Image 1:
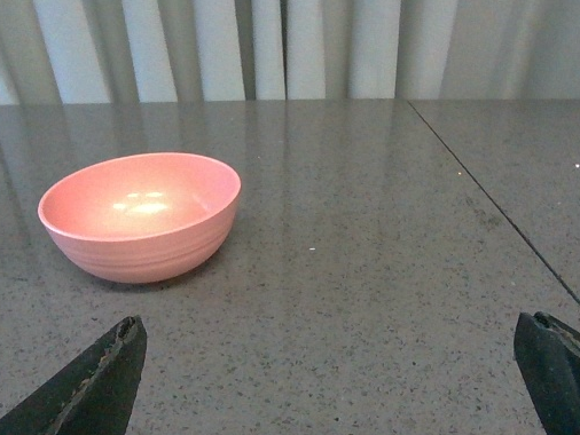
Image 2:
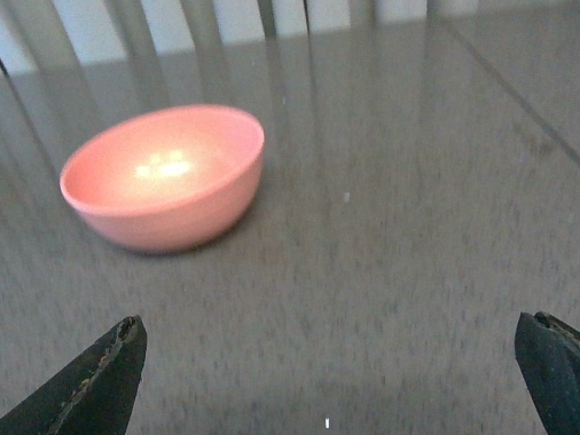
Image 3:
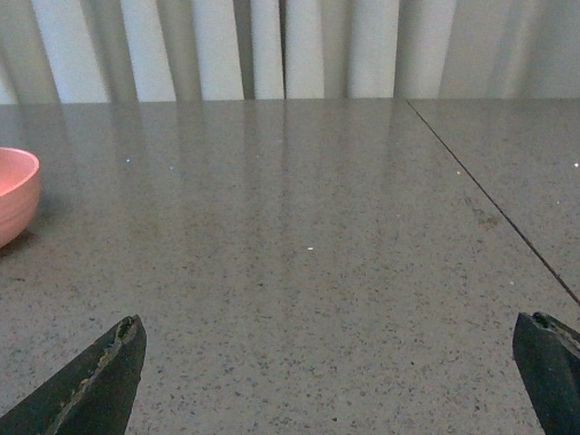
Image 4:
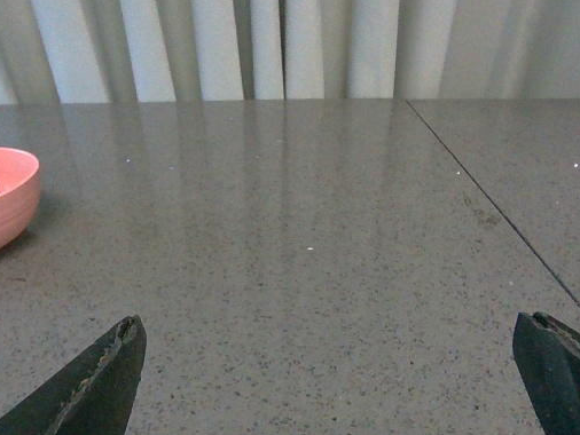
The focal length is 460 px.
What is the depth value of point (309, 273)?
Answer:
12.7 inches
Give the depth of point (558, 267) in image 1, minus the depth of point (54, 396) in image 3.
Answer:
10.3 inches
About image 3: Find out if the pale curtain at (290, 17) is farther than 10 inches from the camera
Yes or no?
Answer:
yes
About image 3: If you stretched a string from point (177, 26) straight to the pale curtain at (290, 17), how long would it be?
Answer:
6.8 inches
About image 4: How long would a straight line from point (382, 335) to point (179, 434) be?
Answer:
5.0 inches
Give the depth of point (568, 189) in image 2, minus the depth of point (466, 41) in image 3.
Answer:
-15.5 inches
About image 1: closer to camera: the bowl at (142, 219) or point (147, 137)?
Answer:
the bowl at (142, 219)
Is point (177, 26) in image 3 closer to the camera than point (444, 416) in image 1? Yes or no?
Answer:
no
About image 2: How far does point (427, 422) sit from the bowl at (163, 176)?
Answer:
10.4 inches
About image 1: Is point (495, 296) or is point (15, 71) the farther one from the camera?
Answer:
point (15, 71)
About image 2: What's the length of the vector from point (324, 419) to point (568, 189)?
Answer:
9.1 inches
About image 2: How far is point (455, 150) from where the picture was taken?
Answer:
14.5 inches
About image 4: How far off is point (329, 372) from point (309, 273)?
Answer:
3.5 inches
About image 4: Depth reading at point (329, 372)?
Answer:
9.7 inches
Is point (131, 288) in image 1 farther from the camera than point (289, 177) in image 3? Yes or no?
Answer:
no
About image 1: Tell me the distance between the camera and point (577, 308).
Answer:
11.5 inches
